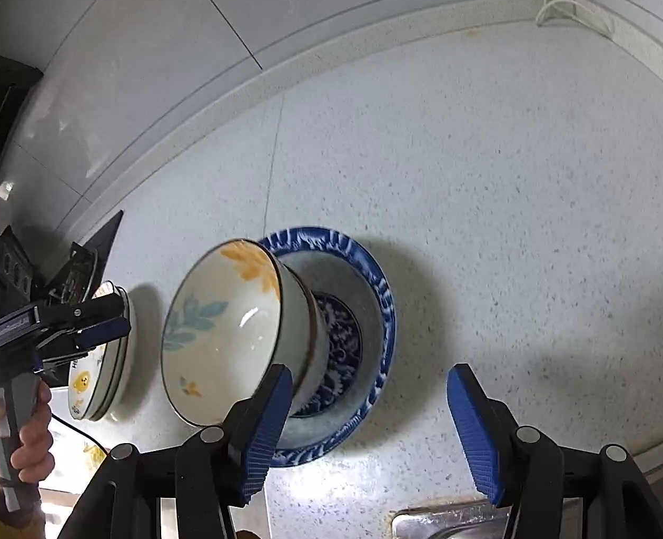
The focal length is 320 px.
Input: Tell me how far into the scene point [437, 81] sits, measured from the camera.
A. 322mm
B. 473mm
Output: A
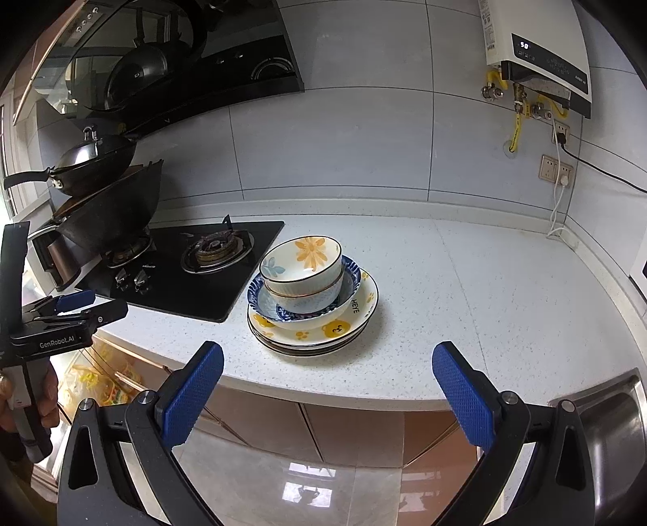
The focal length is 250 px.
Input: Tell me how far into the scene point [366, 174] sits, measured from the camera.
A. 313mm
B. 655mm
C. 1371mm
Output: B
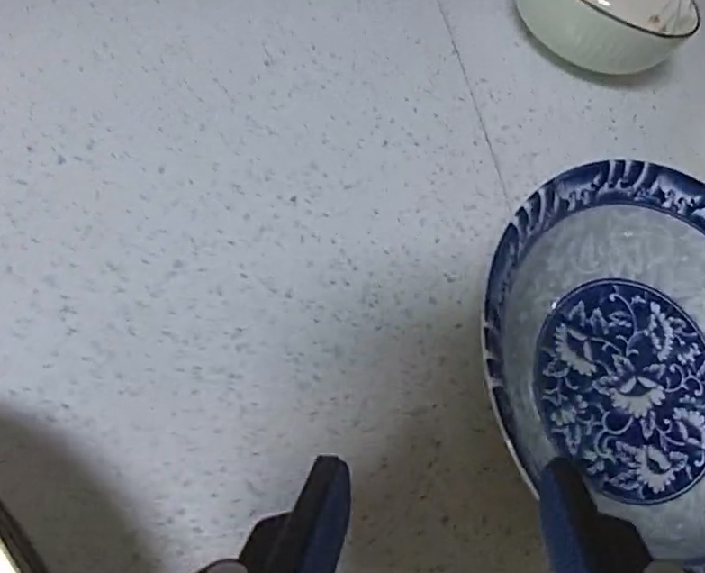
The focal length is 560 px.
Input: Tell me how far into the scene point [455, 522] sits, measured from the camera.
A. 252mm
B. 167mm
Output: B
